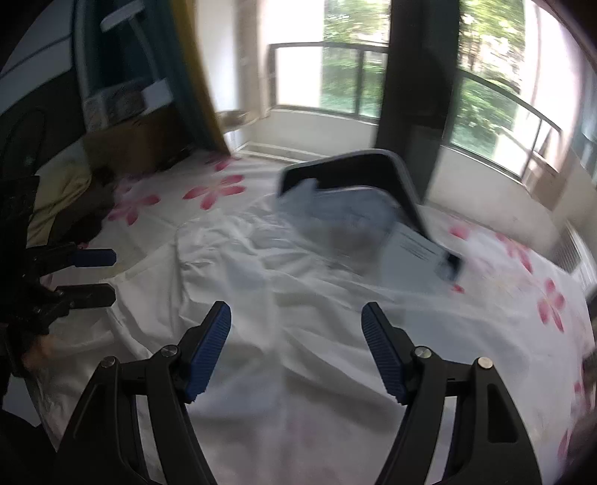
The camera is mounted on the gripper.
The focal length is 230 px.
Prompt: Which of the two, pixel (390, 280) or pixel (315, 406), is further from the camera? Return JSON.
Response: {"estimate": "pixel (390, 280)"}

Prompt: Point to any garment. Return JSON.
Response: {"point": [299, 299]}

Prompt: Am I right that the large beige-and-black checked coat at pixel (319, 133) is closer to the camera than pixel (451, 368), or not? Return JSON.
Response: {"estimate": null}

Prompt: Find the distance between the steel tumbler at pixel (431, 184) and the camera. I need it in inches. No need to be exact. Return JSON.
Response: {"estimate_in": null}

